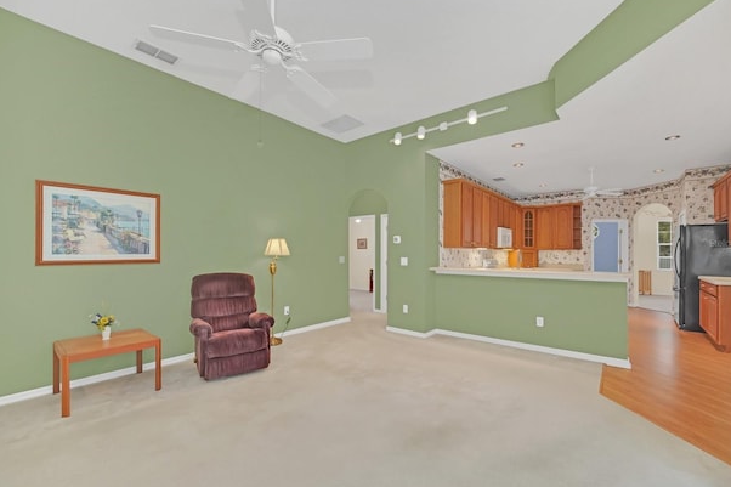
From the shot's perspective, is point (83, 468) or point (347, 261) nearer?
point (83, 468)

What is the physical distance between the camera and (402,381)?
10.7 feet

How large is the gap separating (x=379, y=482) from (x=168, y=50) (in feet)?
13.5

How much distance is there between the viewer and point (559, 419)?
255 cm

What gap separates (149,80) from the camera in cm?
363

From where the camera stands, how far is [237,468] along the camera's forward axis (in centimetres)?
199

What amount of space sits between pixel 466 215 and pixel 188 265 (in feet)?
13.3

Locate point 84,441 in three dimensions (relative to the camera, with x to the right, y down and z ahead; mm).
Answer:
(-1879, 1324, 2245)

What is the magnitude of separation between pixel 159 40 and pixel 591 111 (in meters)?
4.24

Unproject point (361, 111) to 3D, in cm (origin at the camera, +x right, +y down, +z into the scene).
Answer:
(-6, -182, 461)

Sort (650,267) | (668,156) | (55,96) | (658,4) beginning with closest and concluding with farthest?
(658,4)
(55,96)
(668,156)
(650,267)

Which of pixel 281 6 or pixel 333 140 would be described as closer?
pixel 281 6

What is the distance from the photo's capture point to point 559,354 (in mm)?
4155

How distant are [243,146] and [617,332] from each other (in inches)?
200

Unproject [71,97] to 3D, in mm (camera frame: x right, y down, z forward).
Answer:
(-2759, -1366, 3139)

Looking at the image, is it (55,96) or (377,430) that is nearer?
(377,430)

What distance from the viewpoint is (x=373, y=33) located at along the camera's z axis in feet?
9.74

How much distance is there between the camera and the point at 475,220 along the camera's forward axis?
18.5 ft

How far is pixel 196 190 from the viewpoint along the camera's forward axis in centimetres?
404

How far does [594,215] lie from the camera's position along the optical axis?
7.77 metres

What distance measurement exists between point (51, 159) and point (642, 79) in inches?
202

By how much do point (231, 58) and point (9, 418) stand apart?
363 centimetres

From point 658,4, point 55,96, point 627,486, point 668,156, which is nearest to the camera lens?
point 627,486
